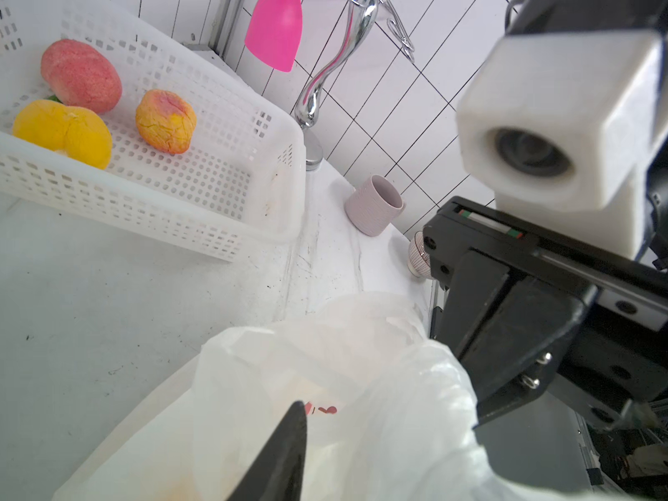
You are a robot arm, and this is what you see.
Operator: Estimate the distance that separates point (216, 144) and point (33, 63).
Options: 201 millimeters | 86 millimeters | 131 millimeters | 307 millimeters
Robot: 201 millimeters
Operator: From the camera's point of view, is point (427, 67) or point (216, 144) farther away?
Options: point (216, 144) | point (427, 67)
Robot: point (427, 67)
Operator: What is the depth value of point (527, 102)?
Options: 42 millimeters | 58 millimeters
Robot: 58 millimeters
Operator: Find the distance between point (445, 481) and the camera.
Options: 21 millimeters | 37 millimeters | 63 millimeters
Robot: 63 millimeters
